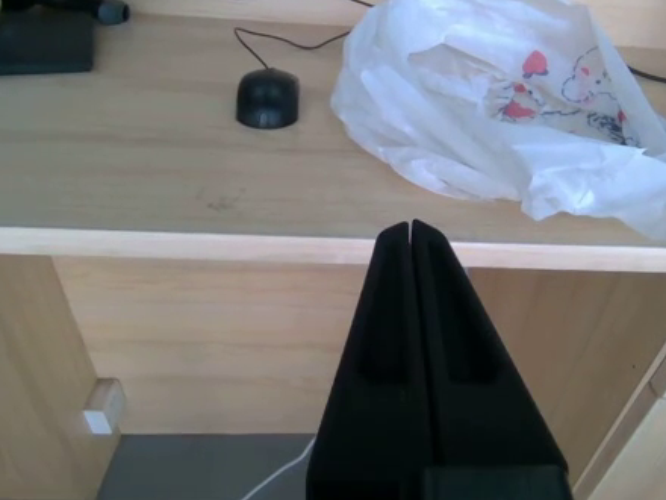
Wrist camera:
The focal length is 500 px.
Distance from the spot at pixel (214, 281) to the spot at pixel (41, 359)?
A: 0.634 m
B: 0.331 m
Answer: B
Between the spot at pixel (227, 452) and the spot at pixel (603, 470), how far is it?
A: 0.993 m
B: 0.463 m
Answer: A
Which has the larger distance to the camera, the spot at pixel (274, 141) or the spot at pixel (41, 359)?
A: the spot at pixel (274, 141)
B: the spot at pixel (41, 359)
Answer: B
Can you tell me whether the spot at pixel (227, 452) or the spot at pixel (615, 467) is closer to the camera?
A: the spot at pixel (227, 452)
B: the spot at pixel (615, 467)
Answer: B
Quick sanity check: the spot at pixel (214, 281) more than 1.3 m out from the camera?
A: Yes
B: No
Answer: B
